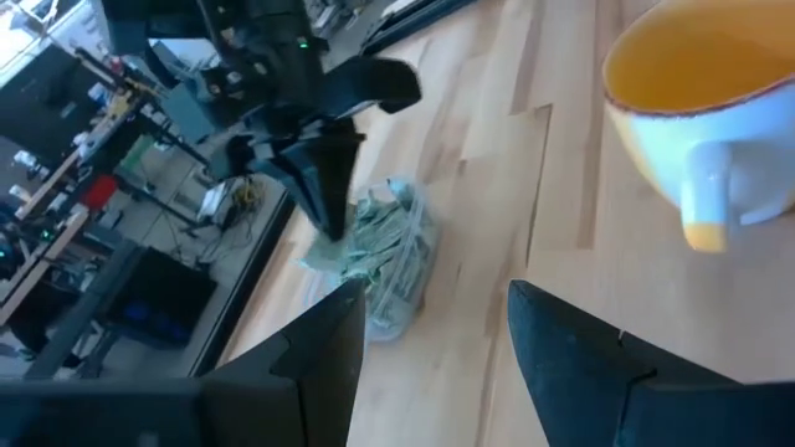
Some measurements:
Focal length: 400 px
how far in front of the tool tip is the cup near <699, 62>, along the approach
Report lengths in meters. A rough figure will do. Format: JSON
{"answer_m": 0.12}
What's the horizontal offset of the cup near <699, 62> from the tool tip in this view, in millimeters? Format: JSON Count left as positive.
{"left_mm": -138}
